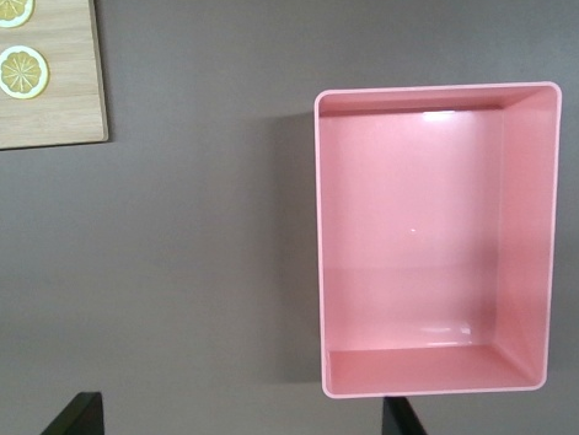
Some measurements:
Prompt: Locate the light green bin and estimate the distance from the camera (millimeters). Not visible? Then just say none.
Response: none

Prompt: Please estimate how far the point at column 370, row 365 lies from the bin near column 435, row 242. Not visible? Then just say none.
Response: My estimate is 170 mm.

